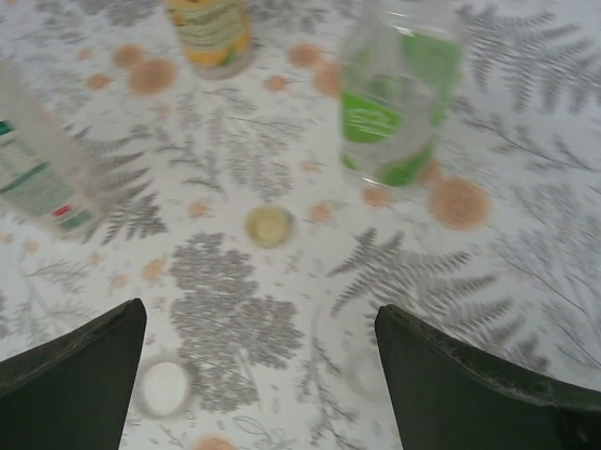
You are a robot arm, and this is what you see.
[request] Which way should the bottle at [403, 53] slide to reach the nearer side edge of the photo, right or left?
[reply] Right
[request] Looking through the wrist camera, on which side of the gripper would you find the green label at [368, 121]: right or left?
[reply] Right
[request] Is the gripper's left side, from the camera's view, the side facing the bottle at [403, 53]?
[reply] No
